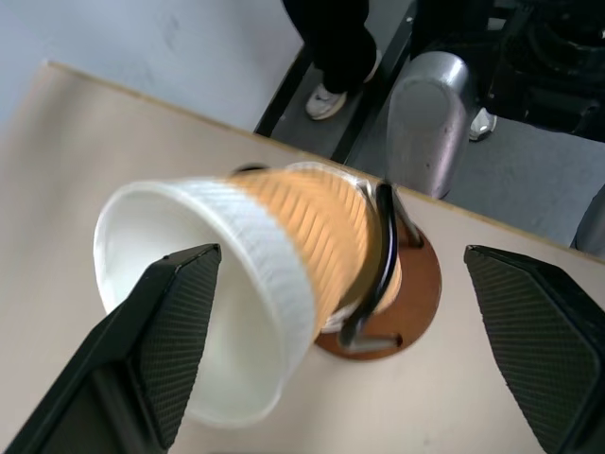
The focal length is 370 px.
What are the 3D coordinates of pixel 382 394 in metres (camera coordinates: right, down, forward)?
(0.050, 0.103, 0.230)

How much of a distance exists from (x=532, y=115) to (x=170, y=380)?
1.247 feet

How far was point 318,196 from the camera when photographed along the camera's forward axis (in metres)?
0.146

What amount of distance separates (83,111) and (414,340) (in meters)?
0.436

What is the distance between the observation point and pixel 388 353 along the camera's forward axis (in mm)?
232

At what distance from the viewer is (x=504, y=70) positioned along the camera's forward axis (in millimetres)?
320

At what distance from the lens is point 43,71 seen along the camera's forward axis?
48.3 cm

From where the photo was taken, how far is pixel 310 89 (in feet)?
3.806

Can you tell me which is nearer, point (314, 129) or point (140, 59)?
point (140, 59)

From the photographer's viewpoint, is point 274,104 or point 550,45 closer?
point 550,45

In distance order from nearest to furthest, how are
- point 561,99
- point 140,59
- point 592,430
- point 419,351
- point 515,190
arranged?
point 592,430
point 419,351
point 561,99
point 140,59
point 515,190

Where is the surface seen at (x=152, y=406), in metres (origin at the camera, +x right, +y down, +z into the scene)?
(-0.026, 0.030, 0.063)

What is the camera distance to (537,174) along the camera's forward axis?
91.0 centimetres

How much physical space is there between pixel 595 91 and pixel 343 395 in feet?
0.994

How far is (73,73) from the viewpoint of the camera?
17.98 inches

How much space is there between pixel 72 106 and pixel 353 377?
1.455 ft

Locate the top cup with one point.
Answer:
[275,275]

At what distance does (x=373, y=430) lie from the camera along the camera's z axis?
22.7 cm
